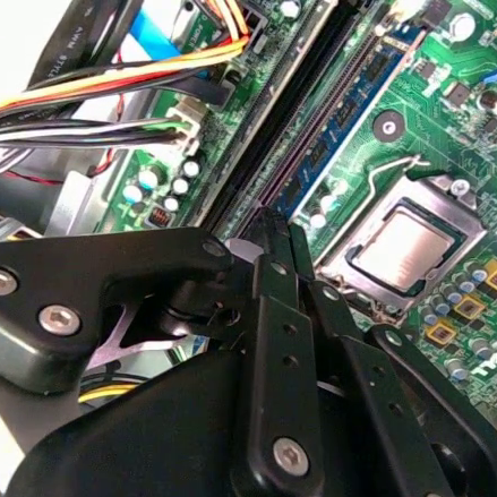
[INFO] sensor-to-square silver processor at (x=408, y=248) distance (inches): 7.5
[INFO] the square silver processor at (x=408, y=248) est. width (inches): 1.2
